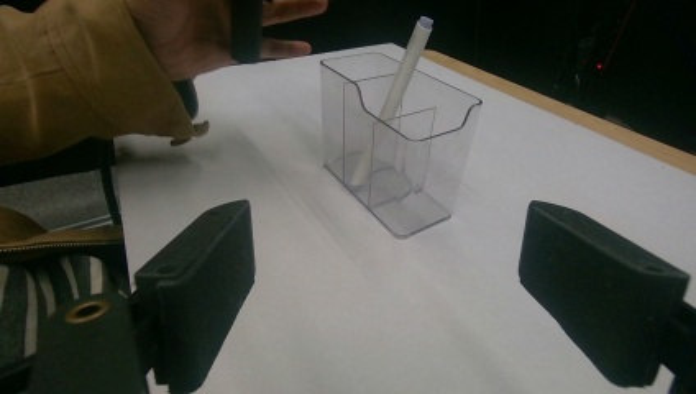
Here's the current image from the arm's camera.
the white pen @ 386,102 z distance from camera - 305 millimeters
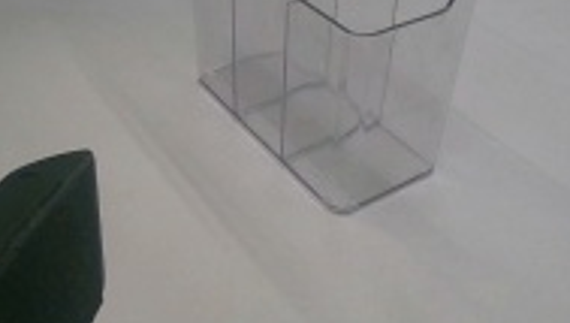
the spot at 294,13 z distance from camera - 248 millimeters
